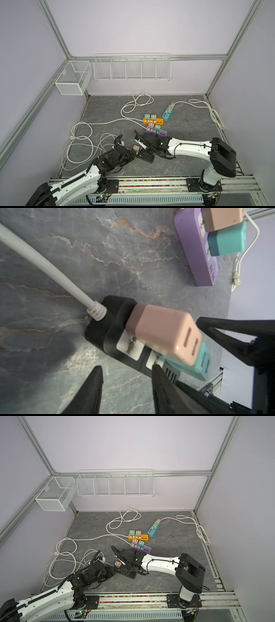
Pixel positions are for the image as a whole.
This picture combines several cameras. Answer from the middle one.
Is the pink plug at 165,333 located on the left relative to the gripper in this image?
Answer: no
